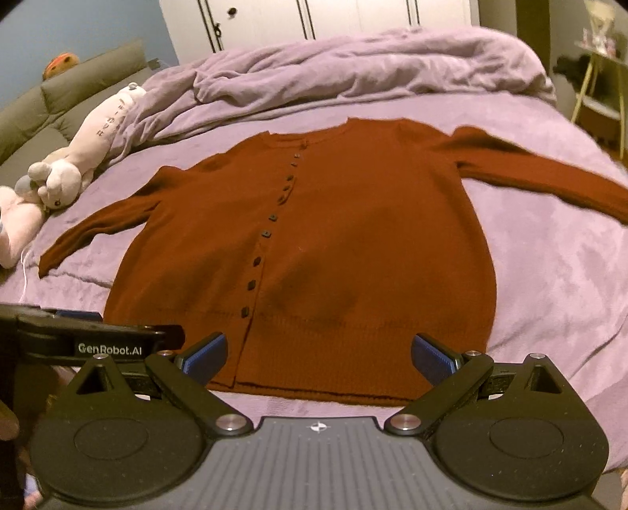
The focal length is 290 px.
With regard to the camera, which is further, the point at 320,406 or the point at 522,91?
the point at 522,91

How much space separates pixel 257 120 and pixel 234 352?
0.667 m

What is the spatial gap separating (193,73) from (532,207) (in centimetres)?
100.5

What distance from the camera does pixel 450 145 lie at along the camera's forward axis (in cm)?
39.9

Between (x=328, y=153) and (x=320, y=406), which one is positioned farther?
(x=328, y=153)

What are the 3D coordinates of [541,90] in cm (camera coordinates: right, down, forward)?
(63.6, -47.5, 54.7)

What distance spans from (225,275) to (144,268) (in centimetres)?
15.3

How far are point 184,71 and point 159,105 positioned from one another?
1.373 feet

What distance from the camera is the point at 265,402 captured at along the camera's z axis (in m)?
0.223

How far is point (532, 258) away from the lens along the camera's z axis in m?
0.232

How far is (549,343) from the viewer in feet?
0.601

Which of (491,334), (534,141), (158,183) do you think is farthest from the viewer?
(158,183)

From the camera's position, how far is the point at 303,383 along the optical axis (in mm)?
224

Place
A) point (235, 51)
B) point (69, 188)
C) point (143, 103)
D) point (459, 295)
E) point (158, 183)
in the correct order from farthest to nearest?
point (235, 51) > point (143, 103) > point (69, 188) > point (158, 183) > point (459, 295)

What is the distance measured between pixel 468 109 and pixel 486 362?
628mm

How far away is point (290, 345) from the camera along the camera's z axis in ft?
0.812

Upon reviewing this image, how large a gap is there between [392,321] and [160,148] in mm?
857

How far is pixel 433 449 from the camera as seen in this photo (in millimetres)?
46

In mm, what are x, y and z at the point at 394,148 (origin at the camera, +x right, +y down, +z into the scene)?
(126, -168, 434)

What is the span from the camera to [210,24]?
179.2 cm

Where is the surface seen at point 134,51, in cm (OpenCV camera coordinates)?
(-120.6, -138.5, 135.6)

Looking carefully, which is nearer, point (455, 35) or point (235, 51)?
point (455, 35)

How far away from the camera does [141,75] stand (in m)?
1.506
